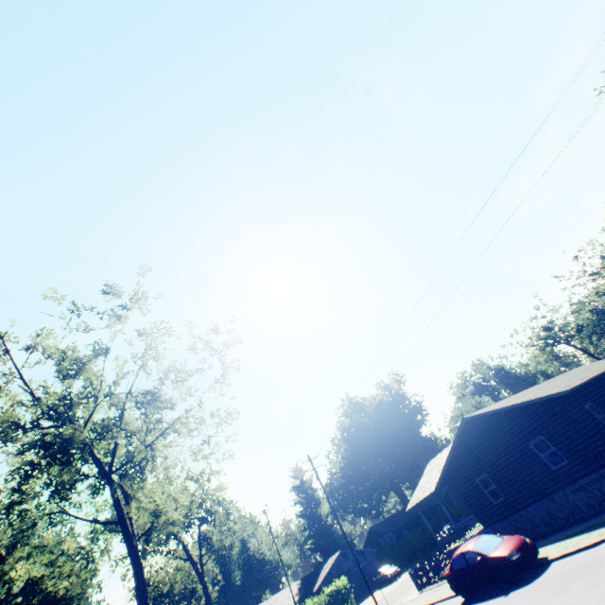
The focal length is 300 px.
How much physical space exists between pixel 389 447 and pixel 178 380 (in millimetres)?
54407

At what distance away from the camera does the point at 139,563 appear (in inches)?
637

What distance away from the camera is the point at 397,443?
6291cm

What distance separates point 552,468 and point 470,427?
15.5 feet

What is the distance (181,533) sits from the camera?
20062 millimetres

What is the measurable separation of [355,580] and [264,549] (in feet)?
111

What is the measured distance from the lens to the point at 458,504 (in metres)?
46.0

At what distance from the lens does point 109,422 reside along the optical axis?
1520 cm

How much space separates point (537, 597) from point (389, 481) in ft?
209

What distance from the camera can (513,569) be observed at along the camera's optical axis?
12570 mm

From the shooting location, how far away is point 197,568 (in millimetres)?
40406

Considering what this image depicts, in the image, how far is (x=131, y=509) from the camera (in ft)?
57.1

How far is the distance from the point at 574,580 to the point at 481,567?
5008mm

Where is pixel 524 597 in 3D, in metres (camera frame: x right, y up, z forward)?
(7.92, -10.55, 10.80)

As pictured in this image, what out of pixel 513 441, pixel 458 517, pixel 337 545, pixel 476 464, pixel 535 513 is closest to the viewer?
pixel 535 513

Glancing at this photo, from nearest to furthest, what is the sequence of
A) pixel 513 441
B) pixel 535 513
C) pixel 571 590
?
1. pixel 571 590
2. pixel 535 513
3. pixel 513 441

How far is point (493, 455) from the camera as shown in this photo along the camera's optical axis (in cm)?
1995

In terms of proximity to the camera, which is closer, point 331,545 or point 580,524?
point 580,524

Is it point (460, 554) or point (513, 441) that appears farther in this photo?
point (513, 441)

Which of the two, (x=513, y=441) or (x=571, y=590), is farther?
(x=513, y=441)

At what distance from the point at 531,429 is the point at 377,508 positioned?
2543 inches

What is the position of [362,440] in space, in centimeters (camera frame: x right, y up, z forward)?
(1451, -3325, 7312)

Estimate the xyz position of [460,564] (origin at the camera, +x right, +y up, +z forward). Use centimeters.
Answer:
(765, -1268, 1462)
